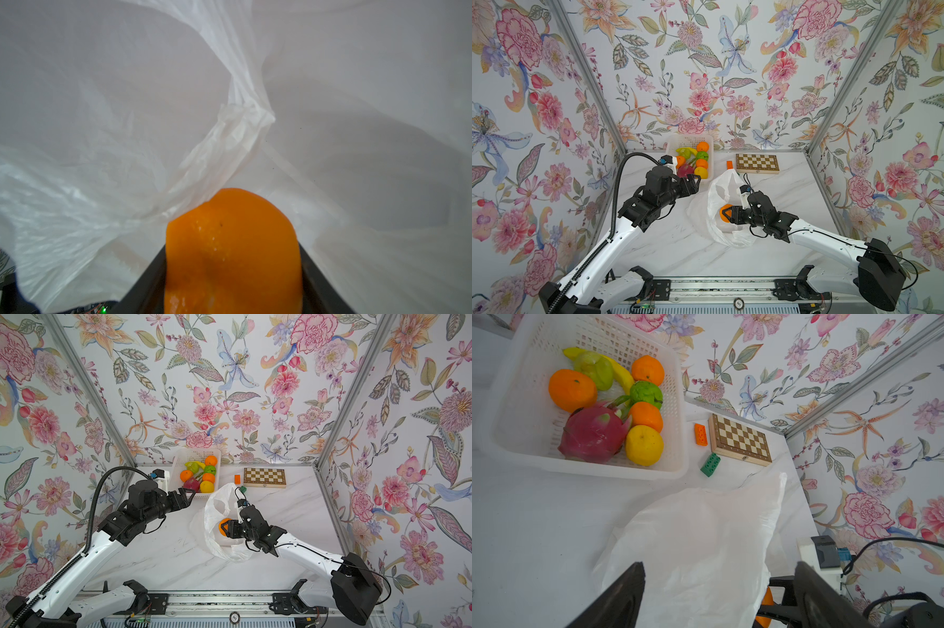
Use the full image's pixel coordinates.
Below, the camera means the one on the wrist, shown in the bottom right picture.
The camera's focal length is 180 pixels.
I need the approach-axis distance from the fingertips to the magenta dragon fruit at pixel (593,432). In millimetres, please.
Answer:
229
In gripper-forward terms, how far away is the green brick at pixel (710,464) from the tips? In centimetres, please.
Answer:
38.9
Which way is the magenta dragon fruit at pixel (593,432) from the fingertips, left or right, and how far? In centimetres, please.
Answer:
20.2 left
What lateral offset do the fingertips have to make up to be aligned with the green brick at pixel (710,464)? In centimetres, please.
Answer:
2.2 left
